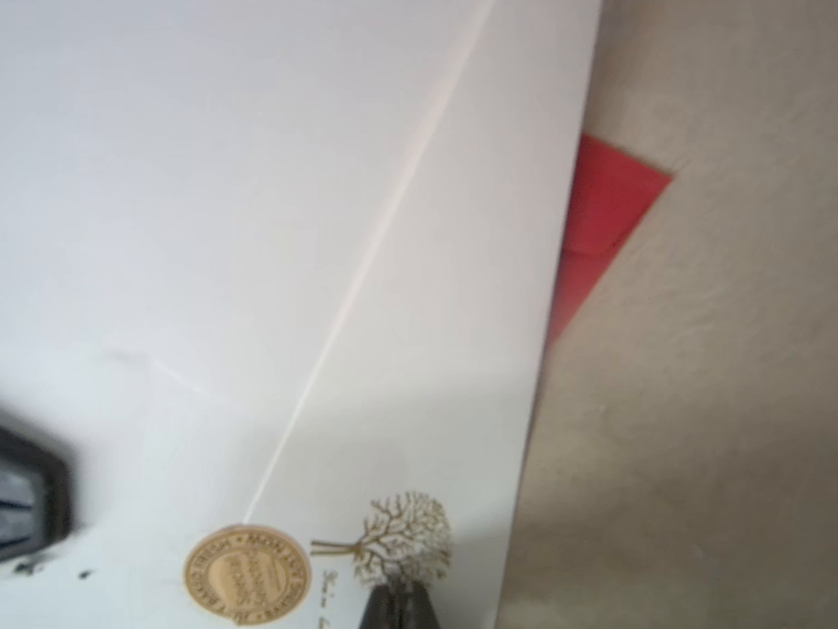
- Is the width of the round gold seal above 6cm? (Y/N)
- N
- In this picture, how far from the camera is the red envelope @ (618, 187)?
- 8cm
- How far does the camera sit from the white envelope @ (222, 182)?
- 8cm
